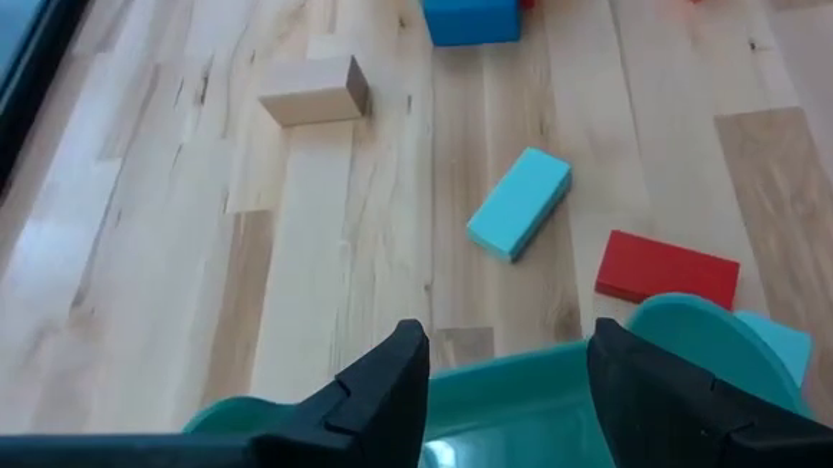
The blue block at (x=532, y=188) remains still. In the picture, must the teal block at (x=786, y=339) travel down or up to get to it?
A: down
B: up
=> B
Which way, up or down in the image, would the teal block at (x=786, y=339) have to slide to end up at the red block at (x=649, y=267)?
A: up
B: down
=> A
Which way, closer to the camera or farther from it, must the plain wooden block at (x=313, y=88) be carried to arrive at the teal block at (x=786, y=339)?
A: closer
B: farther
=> A
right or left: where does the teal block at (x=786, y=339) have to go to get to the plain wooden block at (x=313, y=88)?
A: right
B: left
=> B
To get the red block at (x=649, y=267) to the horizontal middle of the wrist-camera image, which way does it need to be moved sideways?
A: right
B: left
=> B
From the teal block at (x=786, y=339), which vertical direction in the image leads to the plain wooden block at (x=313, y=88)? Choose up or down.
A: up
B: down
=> A
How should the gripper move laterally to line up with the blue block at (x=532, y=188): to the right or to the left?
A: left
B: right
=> B
